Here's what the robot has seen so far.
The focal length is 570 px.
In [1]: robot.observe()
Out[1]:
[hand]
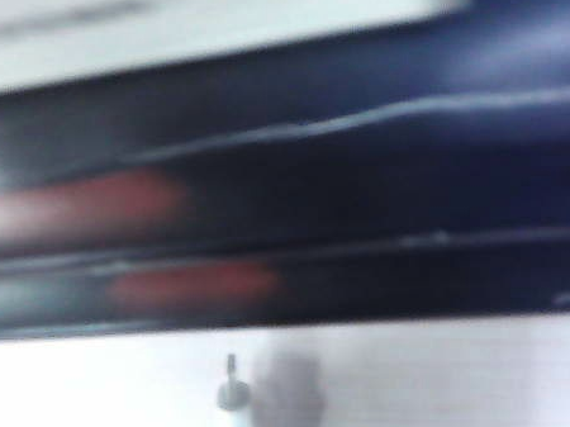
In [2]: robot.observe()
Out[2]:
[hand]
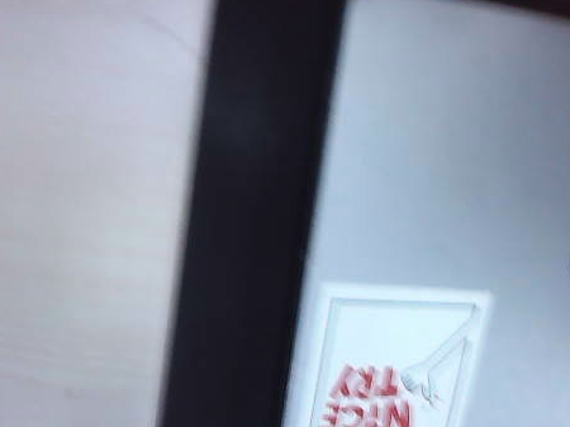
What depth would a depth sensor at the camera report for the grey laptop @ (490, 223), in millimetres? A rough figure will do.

289 mm.

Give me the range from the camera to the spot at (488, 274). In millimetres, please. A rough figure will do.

294 mm.

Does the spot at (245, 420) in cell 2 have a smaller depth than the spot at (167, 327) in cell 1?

No.

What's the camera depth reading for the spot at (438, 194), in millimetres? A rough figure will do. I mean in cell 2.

278 mm.

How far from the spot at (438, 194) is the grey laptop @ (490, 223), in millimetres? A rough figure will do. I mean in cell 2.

34 mm.

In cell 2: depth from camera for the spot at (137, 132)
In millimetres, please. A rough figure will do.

255 mm.

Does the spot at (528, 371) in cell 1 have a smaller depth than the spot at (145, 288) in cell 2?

Yes.

